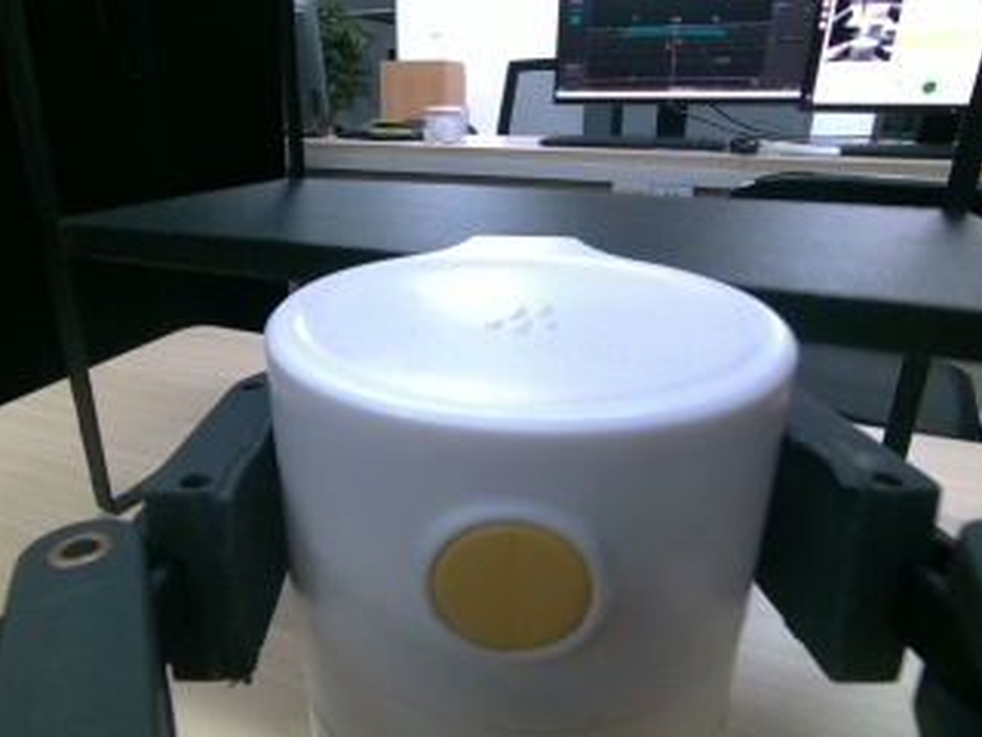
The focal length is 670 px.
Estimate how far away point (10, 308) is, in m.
1.341
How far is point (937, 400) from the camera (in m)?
1.012
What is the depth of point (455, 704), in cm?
7.2
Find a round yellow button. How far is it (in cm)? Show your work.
Location: (510, 588)
Endpoints: (431, 586), (590, 586)
Size in pixels = 590 - 431 = 159 px
Actual size ≈ 1.5 cm
Distance = focal length × actual size / size in pixels = 670 × 1.5 / 159 = 6.3 cm
